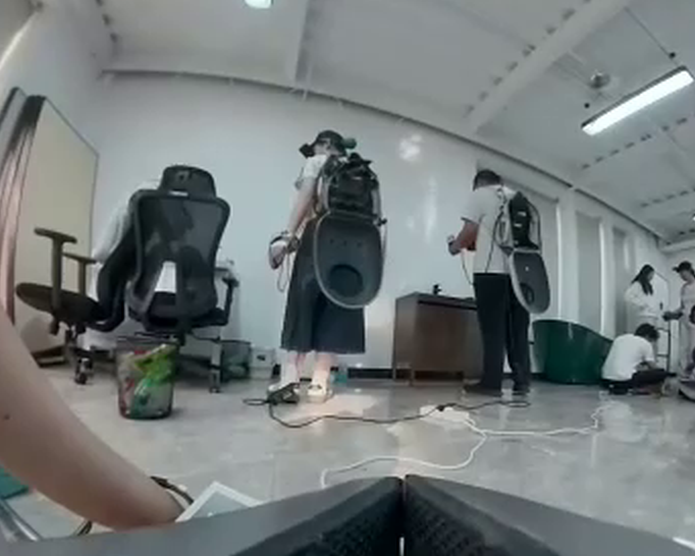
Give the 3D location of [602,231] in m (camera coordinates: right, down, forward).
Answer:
(4.001, -0.884, 3.925)

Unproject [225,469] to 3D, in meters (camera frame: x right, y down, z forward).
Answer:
(-0.317, 0.458, 0.660)

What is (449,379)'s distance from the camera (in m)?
2.51

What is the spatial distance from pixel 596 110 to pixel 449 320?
2978 mm

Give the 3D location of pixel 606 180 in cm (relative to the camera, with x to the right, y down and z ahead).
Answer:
(380.0, -162.7, 362.0)

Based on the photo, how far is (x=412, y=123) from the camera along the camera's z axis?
3296 millimetres

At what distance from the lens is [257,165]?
2833mm

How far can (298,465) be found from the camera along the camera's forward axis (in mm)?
713

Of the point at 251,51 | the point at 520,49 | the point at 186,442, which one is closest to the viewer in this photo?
the point at 186,442

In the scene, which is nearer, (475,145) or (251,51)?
(251,51)

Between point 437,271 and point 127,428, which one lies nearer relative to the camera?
point 127,428

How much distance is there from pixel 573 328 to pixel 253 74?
4246 mm

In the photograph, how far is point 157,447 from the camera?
0.75 m

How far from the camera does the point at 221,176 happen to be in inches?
108.14

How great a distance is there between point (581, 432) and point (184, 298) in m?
2.05

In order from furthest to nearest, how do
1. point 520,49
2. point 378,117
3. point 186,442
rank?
1. point 378,117
2. point 520,49
3. point 186,442

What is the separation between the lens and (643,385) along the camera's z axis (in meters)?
1.99

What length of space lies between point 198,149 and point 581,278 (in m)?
4.96

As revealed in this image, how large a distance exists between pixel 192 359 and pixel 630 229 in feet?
21.71

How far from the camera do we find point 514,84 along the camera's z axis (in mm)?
2545

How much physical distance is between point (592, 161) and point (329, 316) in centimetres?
433.6

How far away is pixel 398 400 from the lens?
64.05 inches
